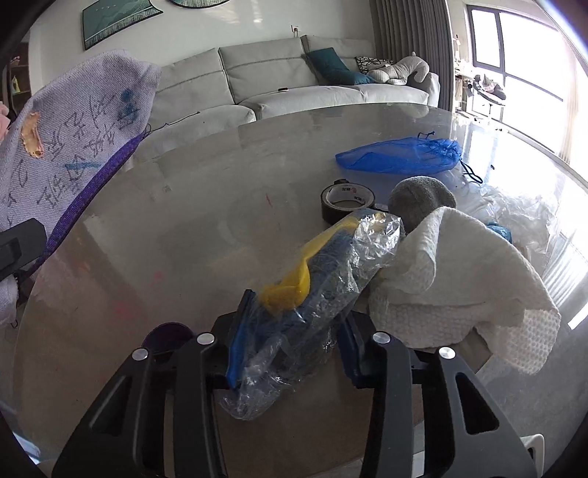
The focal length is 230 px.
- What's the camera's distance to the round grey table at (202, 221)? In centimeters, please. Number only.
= 22.2
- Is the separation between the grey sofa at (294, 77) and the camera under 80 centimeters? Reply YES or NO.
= NO
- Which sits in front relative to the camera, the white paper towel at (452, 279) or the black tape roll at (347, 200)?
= white paper towel
